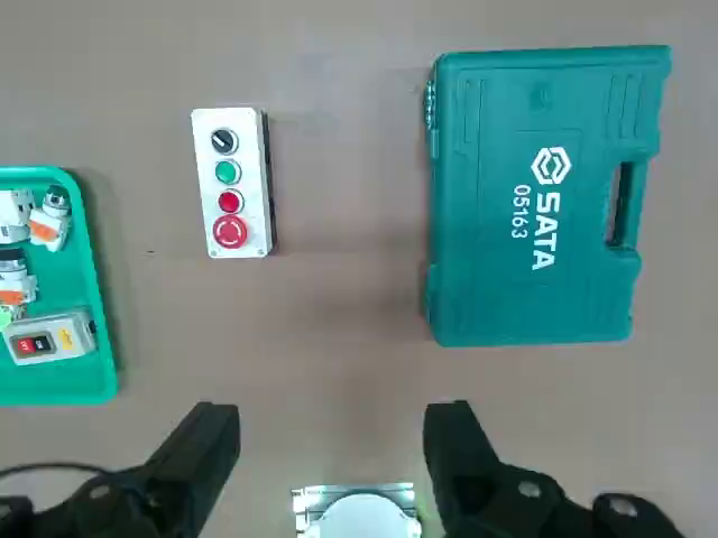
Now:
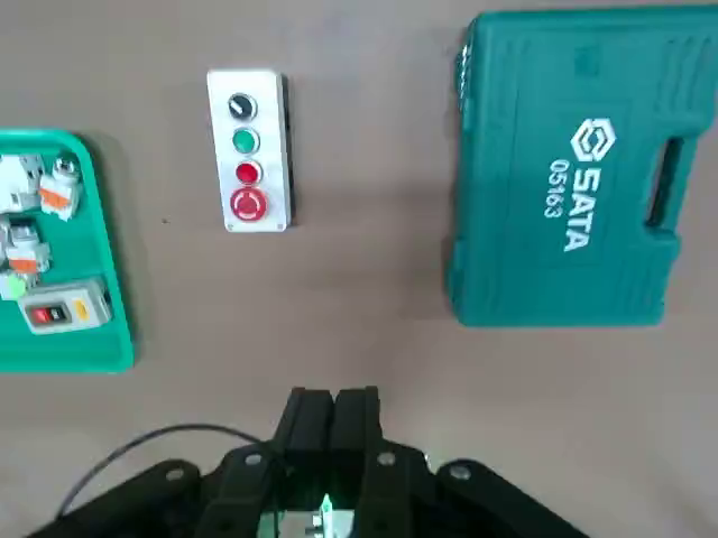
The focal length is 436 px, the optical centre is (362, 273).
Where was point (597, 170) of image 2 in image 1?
[557, 194]
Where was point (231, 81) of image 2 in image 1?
[214, 117]
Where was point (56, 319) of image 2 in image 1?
[40, 350]
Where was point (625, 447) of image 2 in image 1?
[610, 467]
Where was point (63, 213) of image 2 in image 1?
[51, 245]
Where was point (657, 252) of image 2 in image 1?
[621, 269]
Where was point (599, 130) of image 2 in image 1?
[556, 156]
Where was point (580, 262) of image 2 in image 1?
[548, 281]
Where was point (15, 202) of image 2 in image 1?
[4, 234]
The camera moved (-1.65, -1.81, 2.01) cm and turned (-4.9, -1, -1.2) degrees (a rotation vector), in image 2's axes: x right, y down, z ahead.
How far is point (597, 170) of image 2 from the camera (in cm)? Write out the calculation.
Same point in image 1: (557, 194)
Lens distortion: small
Corrected for the turn = (557, 194) rotated by (4.9, 1, 1.2) degrees = (572, 158)
Shift in x = 572 - 597 = -25 px
Pixels from centre = 572 - 362 = 210 px
Depth = (focal length * move right - pixels from centre * move ahead) / shift = (436 * (-1.65) - 210 * 2.01) / (-25) = (-719.4 - 422.1) / (-25) = -1141.5 / (-25) = 45.7 cm
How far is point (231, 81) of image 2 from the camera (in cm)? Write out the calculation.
Same point in image 1: (214, 117)
Lens distortion: small
Corrected for the turn = (214, 117) rotated by (4.9, 1, 1.2) degrees = (221, 71)
Shift in x = 221 - 231 = -10 px
Pixels from centre = 221 - 362 = -141 px
Depth = (focal length * move right - pixels from centre * move ahead) / shift = (436 * (-1.65) - (-141) * 2.01) / (-10) = (-719.4 - (-283.41)) / (-10) = -435.99 / (-10) = 43.6 cm
